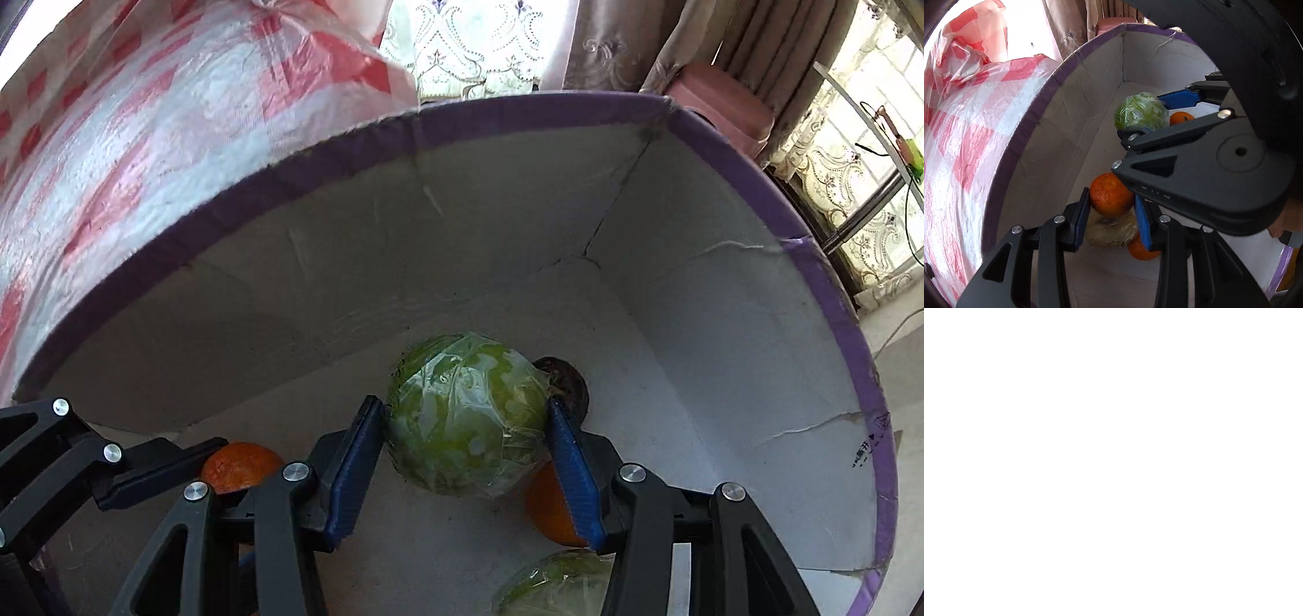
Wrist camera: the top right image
Comparing the purple-rimmed box at (1057, 78) with the spot at (1102, 149), the object at greater depth is the spot at (1102, 149).
In this image, the depth of the pale plastic-wrapped fruit at (1111, 231) is roughly twelve centimetres.
From the lens, the spot at (1017, 244) is about five centimetres away.
Taking depth into account, the spot at (1102, 149) and the pale plastic-wrapped fruit at (1111, 231) are eleven centimetres apart.
